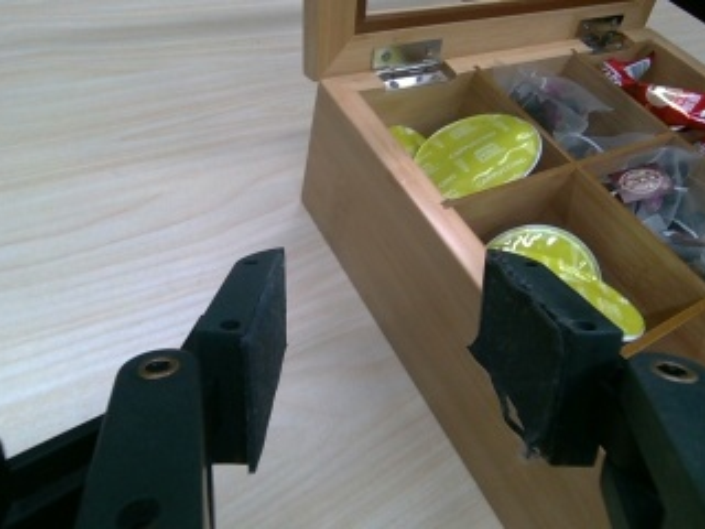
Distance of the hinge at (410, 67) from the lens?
Approx. 21.9cm.
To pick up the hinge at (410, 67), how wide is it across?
Approx. 1.9cm.
